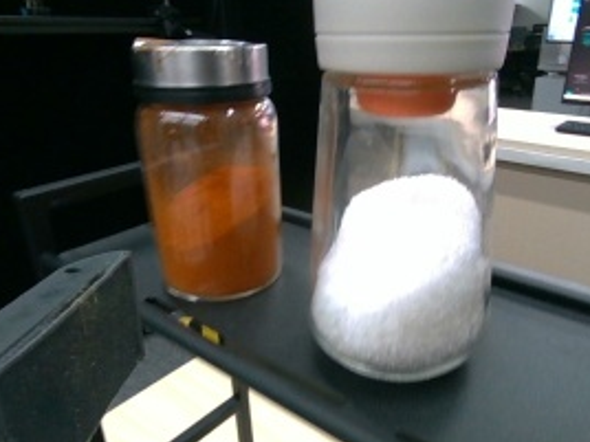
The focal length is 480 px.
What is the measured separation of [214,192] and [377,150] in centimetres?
8.5

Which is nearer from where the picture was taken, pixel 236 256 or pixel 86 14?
pixel 236 256

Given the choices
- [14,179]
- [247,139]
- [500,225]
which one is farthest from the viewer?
[500,225]

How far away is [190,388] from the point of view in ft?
2.048

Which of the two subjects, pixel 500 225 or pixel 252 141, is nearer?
pixel 252 141

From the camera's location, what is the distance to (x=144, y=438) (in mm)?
548

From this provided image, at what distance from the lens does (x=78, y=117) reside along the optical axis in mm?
1334

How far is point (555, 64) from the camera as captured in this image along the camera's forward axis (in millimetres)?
4326

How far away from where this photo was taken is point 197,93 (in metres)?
0.201

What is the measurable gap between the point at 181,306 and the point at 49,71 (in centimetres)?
124.1

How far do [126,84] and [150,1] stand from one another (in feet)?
0.795

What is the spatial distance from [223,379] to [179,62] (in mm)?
522

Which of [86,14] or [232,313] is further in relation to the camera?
[86,14]

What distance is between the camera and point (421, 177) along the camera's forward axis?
0.497ft

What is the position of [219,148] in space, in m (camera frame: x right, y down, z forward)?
(-0.032, -0.031, 0.207)

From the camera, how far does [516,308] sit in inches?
8.07

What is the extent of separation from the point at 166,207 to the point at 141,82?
54 millimetres

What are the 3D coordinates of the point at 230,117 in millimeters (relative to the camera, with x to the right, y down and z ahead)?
(-27, -44, 206)

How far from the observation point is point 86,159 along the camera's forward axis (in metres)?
1.387

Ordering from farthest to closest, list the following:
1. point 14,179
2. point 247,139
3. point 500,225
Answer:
point 500,225 → point 14,179 → point 247,139

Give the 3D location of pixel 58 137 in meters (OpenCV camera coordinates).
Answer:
(-0.622, -0.220, 1.308)

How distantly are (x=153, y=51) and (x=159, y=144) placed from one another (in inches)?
1.46

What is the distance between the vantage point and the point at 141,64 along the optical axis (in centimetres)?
20.1
